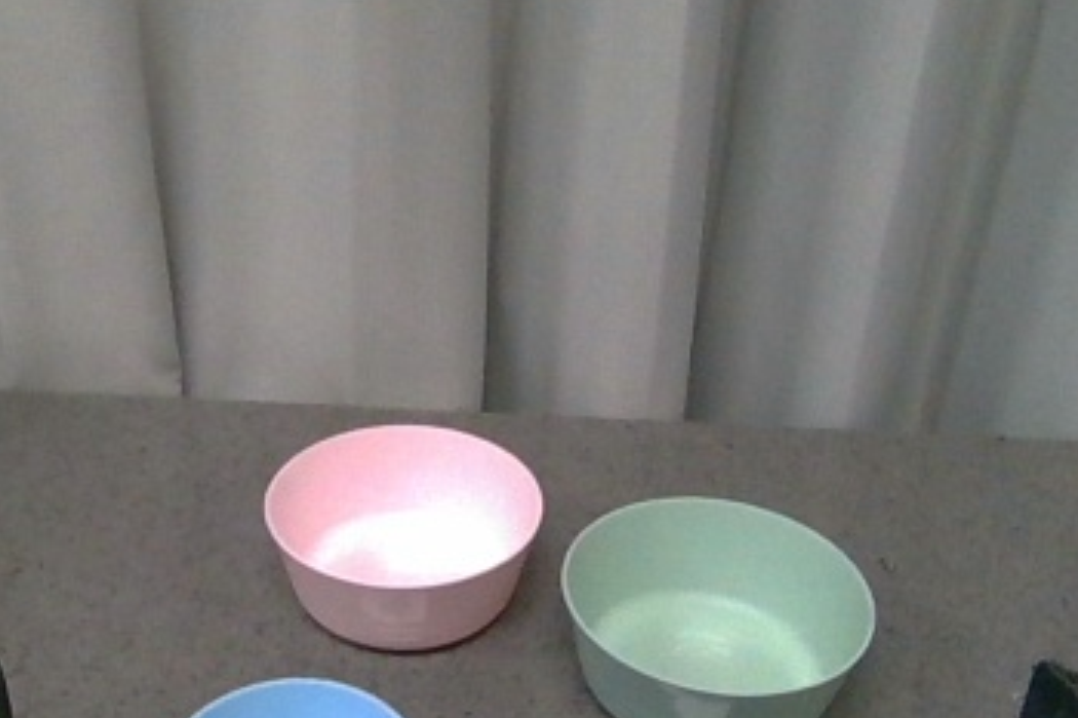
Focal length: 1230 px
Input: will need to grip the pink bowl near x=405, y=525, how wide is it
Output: About 0.112 m
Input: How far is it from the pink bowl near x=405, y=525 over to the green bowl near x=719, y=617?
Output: About 0.151 m
